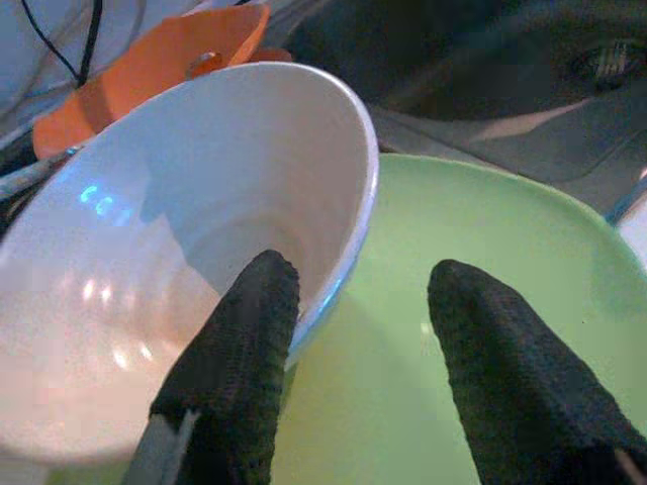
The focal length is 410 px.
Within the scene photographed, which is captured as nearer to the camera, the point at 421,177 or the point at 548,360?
the point at 548,360

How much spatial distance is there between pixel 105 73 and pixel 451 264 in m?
0.366

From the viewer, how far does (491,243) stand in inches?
6.75

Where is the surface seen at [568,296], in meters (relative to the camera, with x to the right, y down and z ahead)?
(0.085, 0.017, 0.145)

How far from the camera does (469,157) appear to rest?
0.727ft

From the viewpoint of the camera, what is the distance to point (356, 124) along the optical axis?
123mm

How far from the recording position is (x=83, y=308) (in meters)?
0.160

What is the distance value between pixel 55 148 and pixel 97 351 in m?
0.216

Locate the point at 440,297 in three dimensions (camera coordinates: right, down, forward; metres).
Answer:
(0.025, 0.011, 0.093)

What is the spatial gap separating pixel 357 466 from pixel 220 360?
0.099 m

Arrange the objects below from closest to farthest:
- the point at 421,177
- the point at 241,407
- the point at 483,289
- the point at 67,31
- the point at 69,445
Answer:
the point at 241,407 → the point at 483,289 → the point at 69,445 → the point at 421,177 → the point at 67,31

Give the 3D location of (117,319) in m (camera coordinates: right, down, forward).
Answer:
(-0.083, 0.029, 0.164)

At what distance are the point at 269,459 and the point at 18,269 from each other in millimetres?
133

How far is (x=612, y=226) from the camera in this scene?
0.163m

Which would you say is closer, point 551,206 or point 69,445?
point 69,445

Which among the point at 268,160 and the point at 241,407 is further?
the point at 268,160

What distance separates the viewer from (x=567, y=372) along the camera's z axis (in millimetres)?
61

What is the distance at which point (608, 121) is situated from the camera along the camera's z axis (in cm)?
20.6

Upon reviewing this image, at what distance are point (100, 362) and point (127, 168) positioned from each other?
7.7cm

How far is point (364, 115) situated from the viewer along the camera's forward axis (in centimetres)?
12.1

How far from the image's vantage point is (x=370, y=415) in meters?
0.150

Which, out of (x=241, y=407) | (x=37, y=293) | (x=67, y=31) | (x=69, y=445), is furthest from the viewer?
(x=67, y=31)

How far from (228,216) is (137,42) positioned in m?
0.264
